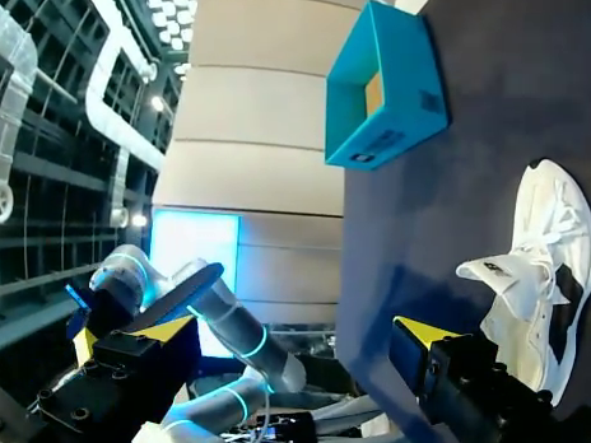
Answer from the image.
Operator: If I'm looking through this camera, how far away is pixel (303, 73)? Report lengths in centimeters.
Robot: It's about 234.6 centimeters away.
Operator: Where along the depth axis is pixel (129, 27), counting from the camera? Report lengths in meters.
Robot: Depth: 3.636 meters.
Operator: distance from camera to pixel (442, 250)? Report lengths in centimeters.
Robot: It's roughly 43.0 centimeters from the lens.
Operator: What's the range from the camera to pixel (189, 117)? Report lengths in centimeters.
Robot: It's 214.0 centimeters away.
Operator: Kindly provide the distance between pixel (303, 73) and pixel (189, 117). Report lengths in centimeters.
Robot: 117.4 centimeters or so.
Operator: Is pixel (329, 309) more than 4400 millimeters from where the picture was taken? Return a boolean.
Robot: false
